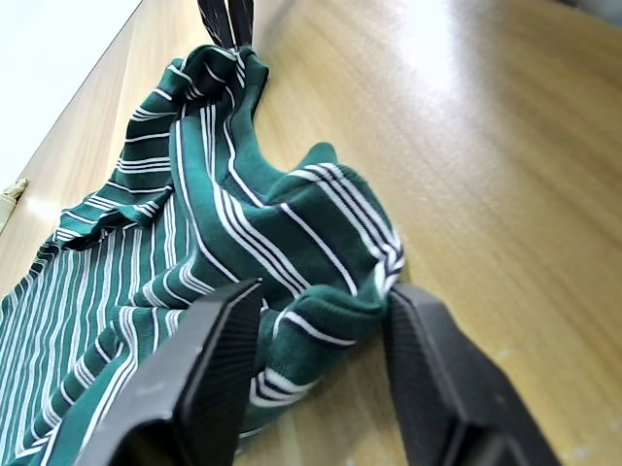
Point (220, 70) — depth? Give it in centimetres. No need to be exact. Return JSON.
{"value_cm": 21}
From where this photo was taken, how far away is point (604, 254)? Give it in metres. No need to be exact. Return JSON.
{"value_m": 0.08}
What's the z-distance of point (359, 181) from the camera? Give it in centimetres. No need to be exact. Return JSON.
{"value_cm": 12}
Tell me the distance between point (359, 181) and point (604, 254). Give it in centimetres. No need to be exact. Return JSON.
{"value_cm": 8}
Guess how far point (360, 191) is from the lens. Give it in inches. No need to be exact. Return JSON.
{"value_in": 4}
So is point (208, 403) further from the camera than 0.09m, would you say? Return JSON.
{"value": false}
